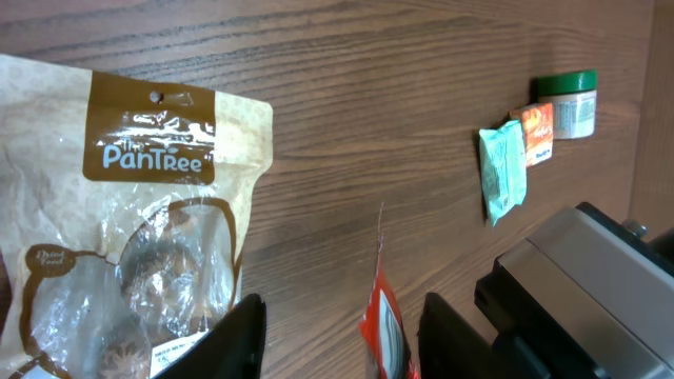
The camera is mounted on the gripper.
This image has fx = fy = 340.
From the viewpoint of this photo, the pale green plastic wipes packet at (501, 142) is 40.9 centimetres away.
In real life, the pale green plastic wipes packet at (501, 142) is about 11.0 centimetres long.
